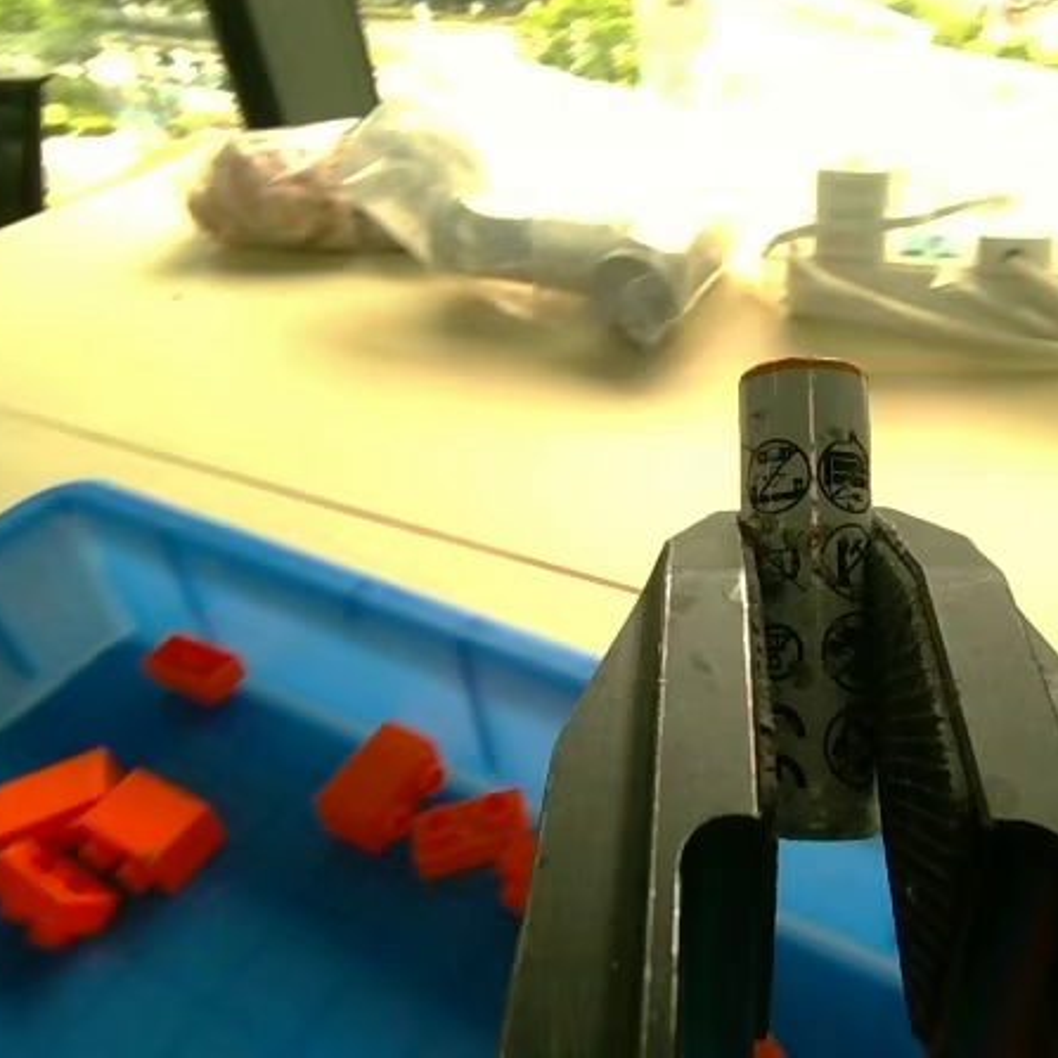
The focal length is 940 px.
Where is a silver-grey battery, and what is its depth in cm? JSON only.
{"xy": [808, 500], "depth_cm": 9.3}
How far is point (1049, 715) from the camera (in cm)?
6.6
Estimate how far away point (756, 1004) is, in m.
0.06
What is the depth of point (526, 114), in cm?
52.7
